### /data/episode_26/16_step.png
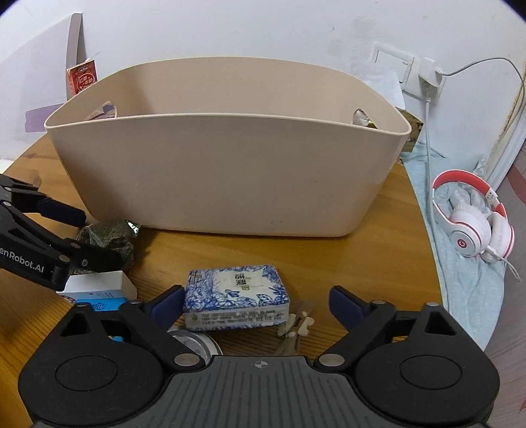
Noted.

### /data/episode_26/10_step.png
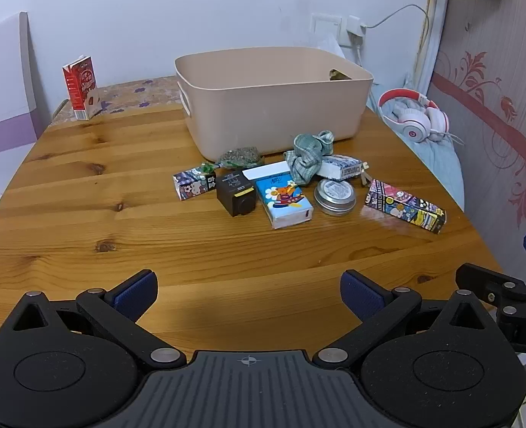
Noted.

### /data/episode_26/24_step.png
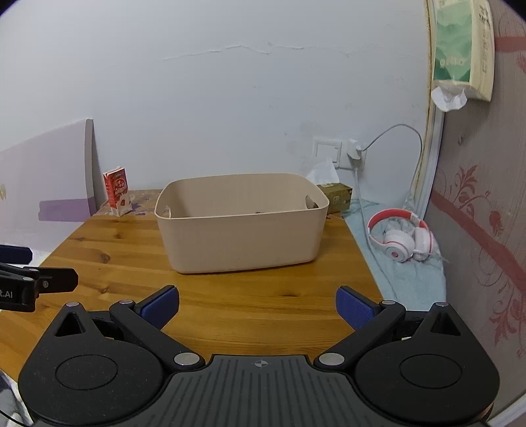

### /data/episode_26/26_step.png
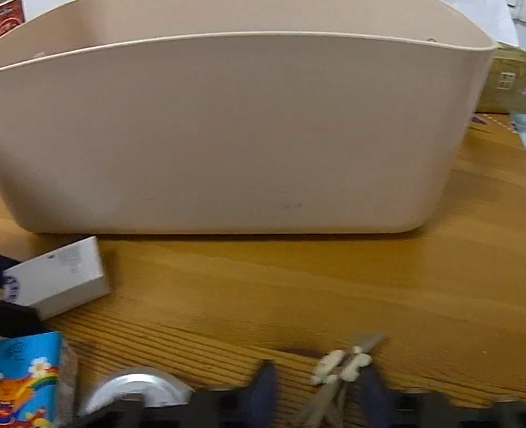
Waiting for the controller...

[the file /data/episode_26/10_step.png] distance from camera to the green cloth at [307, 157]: 330 millimeters
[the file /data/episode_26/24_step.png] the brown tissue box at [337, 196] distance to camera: 607 millimeters
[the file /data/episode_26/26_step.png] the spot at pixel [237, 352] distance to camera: 172 millimeters
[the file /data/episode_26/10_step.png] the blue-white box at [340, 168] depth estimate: 331 millimeters
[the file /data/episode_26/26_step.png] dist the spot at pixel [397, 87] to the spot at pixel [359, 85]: 15 millimeters
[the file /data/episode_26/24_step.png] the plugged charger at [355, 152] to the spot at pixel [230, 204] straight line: 388 millimeters
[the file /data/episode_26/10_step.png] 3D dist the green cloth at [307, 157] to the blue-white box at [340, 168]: 42 millimeters
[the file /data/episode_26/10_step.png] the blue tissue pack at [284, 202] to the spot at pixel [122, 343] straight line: 260 millimeters
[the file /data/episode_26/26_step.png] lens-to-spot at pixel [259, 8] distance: 308 millimeters
